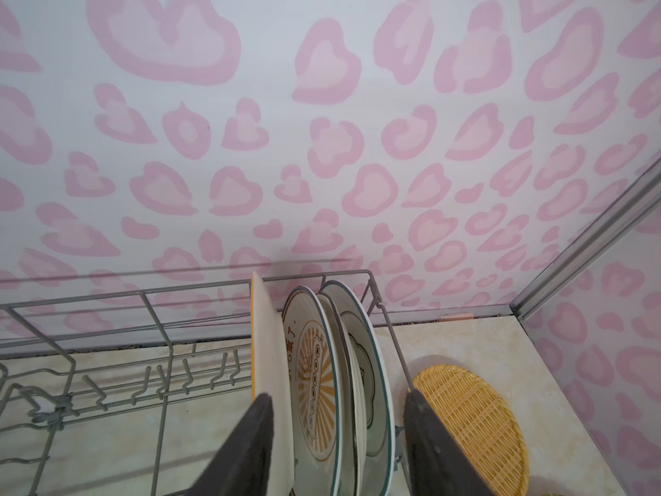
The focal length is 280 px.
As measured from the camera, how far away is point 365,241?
397mm

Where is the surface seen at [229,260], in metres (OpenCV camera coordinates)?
(-0.135, 0.016, 0.380)

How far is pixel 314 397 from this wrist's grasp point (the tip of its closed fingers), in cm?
16.1

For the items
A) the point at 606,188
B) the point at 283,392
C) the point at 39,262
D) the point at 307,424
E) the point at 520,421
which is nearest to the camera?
the point at 283,392

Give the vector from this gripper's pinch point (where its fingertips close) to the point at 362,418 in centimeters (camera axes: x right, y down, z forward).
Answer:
(2.2, 6.3, 10.4)

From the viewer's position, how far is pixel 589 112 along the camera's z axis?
30.7 cm

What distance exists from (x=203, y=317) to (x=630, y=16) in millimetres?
602

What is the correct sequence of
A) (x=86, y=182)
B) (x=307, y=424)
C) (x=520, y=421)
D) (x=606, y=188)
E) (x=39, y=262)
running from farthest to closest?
(x=520, y=421)
(x=606, y=188)
(x=39, y=262)
(x=86, y=182)
(x=307, y=424)

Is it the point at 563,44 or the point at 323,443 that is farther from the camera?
the point at 563,44

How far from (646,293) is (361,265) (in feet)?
1.41

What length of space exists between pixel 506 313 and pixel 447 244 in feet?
0.91

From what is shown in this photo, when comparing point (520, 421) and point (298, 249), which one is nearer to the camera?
point (298, 249)

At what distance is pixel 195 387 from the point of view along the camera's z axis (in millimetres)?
369

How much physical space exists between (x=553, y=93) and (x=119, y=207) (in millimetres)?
475

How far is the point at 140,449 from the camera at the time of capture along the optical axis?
0.34 m

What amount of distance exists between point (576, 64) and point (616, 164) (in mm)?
182

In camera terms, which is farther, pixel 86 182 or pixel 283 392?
pixel 86 182

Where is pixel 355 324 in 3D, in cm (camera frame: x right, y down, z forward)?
(2.2, 6.1, 23.8)

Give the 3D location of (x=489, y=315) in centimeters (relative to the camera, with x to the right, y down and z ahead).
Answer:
(33.2, 13.2, 56.7)

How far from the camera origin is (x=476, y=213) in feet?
1.29

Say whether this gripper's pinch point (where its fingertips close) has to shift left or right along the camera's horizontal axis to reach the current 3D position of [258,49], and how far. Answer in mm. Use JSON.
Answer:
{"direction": "left", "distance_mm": 60}

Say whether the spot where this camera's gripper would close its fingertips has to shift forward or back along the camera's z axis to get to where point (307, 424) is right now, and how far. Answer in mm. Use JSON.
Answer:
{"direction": "forward", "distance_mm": 153}

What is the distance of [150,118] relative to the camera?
0.820ft

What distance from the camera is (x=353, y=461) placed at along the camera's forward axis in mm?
185

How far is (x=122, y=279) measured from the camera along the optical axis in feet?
1.22

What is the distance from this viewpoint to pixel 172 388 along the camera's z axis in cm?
38.4

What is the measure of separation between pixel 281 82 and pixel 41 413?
420 millimetres
